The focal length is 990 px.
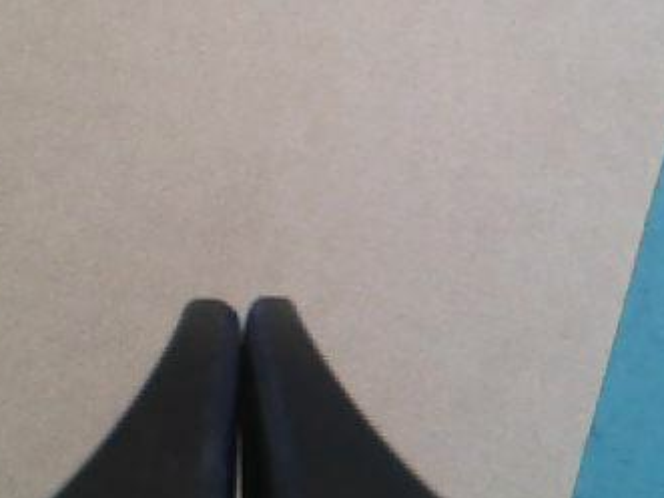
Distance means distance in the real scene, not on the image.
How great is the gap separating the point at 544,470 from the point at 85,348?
133 mm

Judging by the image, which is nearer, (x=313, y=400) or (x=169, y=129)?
(x=313, y=400)

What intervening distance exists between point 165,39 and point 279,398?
8.39 inches

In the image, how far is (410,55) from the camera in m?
0.29

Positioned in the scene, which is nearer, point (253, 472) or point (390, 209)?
point (253, 472)

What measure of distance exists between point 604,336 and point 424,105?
8.2cm

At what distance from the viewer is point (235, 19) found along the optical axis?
29.1 centimetres

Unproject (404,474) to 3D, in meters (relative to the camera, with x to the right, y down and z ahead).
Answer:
(0.006, 0.018, 0.086)

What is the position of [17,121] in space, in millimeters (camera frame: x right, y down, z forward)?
(-94, -37, 287)

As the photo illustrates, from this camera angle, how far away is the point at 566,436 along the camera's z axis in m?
0.30

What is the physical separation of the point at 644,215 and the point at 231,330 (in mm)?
213

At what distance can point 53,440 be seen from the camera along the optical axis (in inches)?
11.34

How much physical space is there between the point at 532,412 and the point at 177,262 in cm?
10.8

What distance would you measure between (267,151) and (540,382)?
0.330 feet

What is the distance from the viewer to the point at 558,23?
0.30 metres

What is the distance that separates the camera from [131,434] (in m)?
0.09

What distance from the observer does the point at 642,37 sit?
0.30 meters

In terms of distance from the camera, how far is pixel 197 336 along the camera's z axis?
108mm

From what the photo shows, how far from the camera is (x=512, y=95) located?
29.6 centimetres

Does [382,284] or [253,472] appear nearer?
[253,472]

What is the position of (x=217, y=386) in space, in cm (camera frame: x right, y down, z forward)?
(-1.1, 1.3, 9.8)
